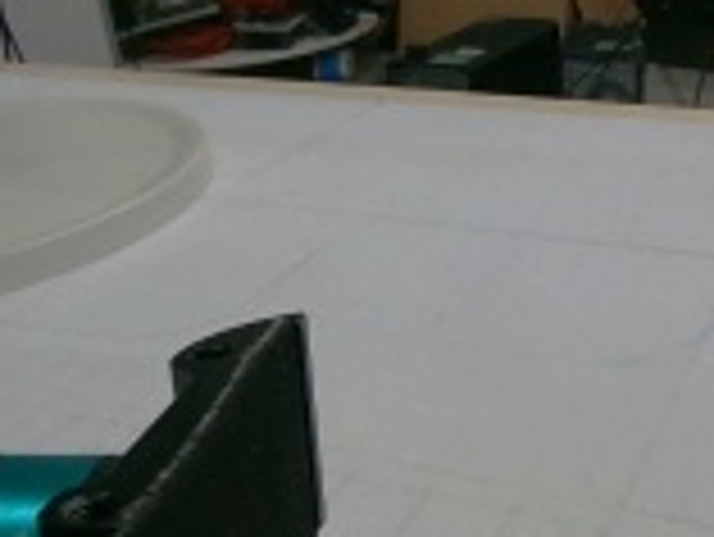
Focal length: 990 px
Who's closer to the camera, pixel (607, 370) or pixel (616, 166)? Pixel (607, 370) is closest.
Does pixel (502, 52) or pixel (165, 43) sit farther from the camera? Pixel (165, 43) is the more distant one.
Is pixel (125, 179) nearer the camera than pixel (247, 15) is? Reply YES or NO. YES.
Quick one: depth of pixel (447, 430)? The depth is 22.9cm.
How much is the distance from pixel (447, 430) to pixel (125, 179)? I get 19.9cm.
